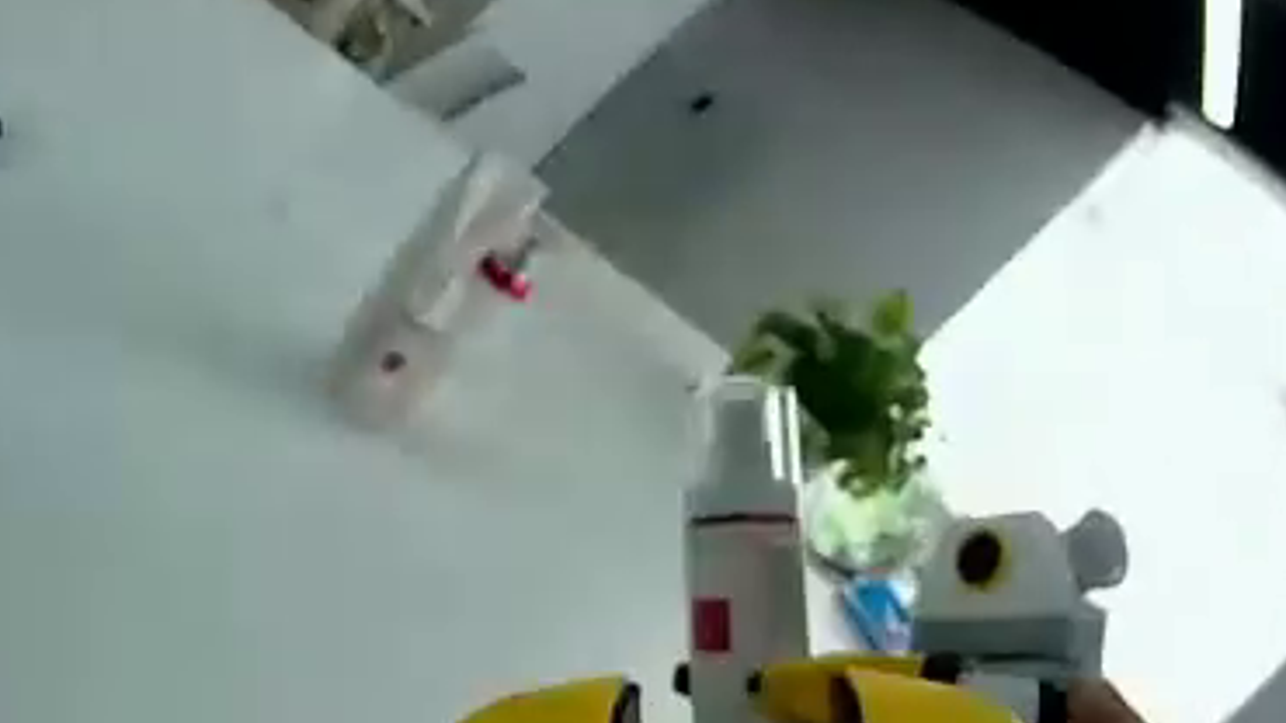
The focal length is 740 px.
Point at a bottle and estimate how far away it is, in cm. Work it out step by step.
Location: (745, 606)
Edge pixels: (688, 593), (806, 587)
Size in the image = √((806 − 688)² + (593 − 587)²) = 118 px
Physical size ≈ 3.3 cm
Depth = focal length × physical size ÷ size in the image = 740 × 3.3 ÷ 118 = 20.7 cm
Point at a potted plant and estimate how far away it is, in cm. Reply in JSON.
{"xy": [853, 377], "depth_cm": 119.4}
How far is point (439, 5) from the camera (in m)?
2.646
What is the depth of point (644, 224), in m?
3.414
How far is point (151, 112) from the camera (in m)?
0.413
